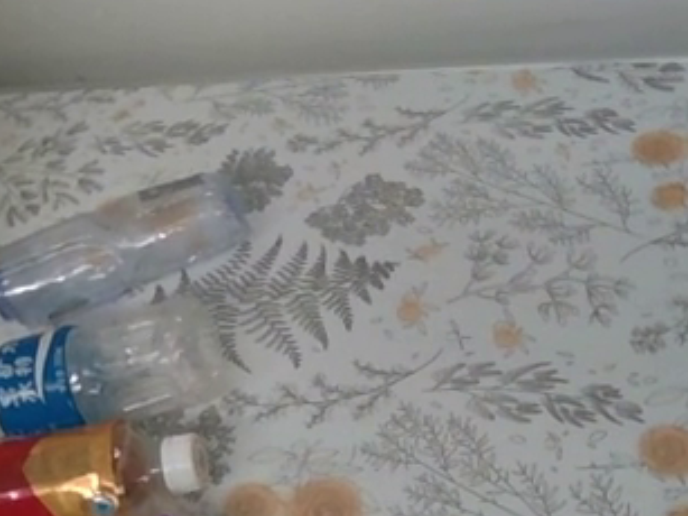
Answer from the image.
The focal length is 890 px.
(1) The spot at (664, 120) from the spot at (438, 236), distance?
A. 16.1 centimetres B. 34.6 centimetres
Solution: A
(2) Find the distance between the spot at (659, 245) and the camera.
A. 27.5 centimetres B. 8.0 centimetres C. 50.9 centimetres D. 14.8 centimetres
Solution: C
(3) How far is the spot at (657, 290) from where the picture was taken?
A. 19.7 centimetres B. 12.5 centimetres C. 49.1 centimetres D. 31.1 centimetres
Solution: C
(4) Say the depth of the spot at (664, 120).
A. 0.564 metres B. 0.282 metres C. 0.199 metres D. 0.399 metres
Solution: A
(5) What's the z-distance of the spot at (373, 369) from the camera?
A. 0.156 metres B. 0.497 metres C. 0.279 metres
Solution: B
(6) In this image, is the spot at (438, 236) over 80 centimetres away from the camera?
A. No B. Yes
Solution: A
